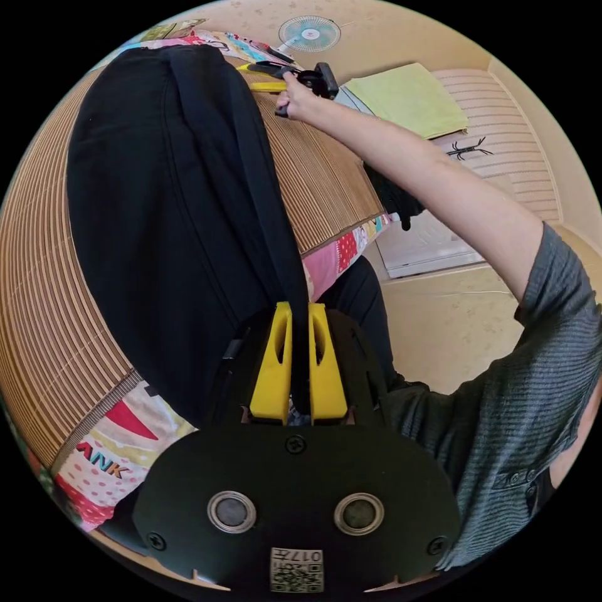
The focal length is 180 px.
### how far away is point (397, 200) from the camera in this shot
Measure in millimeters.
684 millimetres.

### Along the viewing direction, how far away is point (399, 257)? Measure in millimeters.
2407 millimetres.

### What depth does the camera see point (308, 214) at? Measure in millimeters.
324 millimetres.

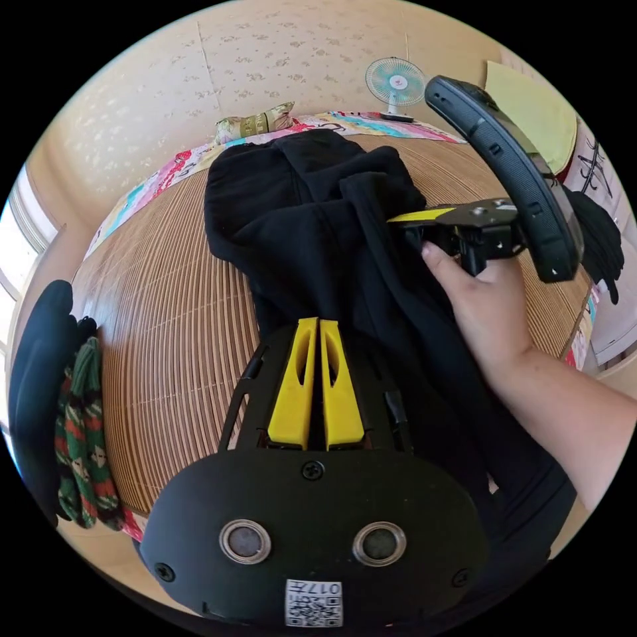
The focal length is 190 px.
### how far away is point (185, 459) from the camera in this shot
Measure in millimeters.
140 millimetres.

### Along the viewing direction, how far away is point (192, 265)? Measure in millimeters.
245 millimetres.

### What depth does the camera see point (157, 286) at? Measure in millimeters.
236 millimetres.

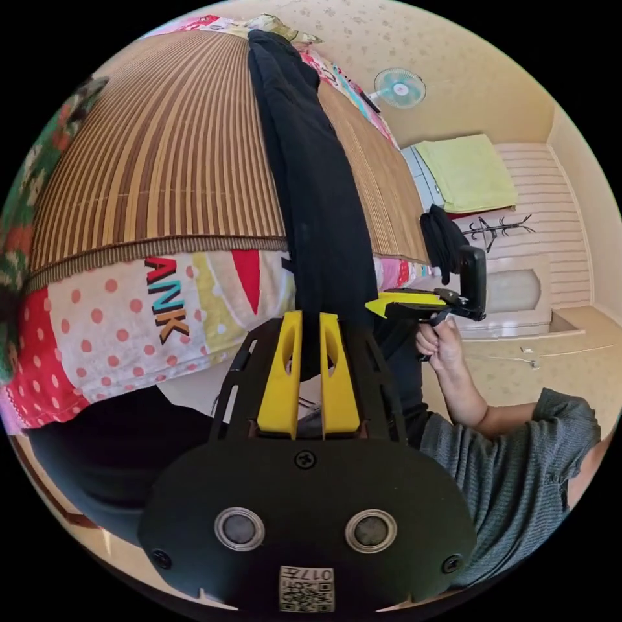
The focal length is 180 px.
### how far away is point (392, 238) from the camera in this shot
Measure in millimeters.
481 millimetres.

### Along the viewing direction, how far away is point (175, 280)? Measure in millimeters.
129 millimetres.

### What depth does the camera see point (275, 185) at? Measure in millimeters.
196 millimetres.

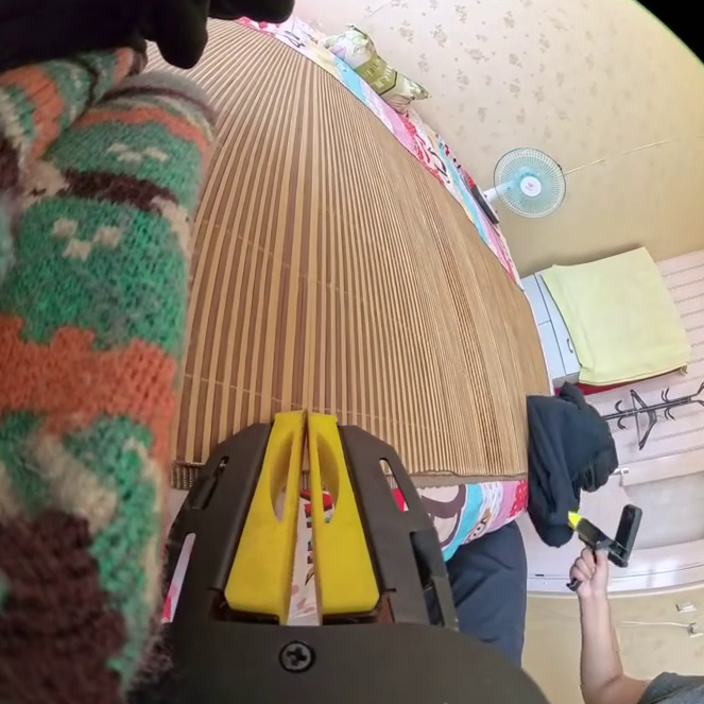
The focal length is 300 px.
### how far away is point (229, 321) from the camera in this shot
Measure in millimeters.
179 millimetres.

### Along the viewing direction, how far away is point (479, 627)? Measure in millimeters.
377 millimetres.

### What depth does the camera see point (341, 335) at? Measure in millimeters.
256 millimetres.

